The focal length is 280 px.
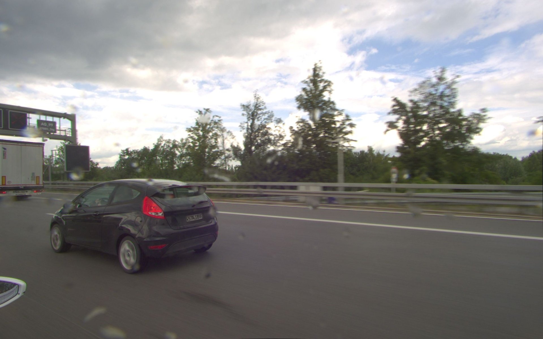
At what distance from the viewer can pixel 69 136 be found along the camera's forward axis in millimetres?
32637

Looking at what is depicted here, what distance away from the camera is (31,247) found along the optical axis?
6.04 m

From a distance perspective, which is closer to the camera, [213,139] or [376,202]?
[376,202]

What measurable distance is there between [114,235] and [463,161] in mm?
31262

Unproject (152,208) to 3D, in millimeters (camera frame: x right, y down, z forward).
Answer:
(-1820, 497, 4218)

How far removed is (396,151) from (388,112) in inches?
150

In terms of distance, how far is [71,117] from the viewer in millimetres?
32955

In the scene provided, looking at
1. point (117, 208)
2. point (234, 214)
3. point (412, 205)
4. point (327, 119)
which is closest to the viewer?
point (234, 214)

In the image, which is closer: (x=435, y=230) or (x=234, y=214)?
(x=234, y=214)

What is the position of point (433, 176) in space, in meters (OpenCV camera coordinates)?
(15.53, 0.17, 26.75)

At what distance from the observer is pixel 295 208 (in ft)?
43.4

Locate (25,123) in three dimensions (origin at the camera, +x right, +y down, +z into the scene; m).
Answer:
(-25.94, -5.22, 29.29)

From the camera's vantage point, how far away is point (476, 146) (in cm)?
2733

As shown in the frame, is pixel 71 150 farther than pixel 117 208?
Yes

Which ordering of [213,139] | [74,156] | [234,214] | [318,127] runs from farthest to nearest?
[213,139] → [74,156] → [318,127] → [234,214]

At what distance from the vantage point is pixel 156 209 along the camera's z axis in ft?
13.5

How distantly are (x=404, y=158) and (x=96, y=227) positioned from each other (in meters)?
26.4

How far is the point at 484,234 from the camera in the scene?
7349mm

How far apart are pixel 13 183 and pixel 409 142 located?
31382 mm

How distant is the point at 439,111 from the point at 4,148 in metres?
34.9

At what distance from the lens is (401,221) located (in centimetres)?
951

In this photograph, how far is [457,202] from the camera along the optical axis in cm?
1159

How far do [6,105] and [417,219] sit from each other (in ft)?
124
